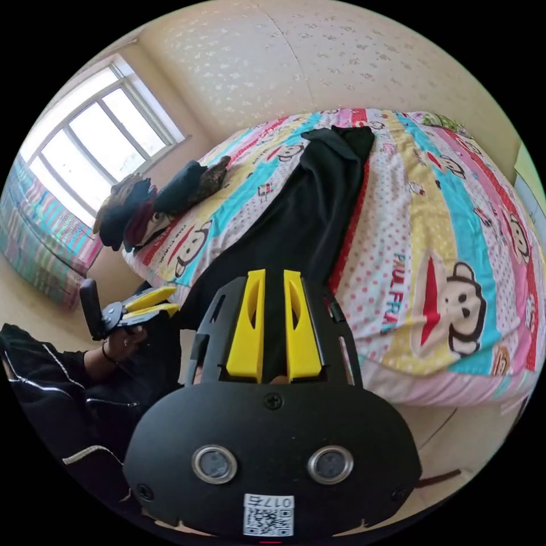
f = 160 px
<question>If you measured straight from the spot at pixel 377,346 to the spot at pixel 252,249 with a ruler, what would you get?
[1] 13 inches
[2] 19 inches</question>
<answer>1</answer>
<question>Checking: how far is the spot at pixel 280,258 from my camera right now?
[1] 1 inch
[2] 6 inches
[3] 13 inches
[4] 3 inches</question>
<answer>3</answer>
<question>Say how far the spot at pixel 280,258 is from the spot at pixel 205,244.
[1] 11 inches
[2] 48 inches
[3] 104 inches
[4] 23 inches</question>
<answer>1</answer>
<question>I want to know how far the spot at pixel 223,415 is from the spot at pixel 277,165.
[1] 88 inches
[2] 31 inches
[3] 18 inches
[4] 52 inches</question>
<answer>2</answer>
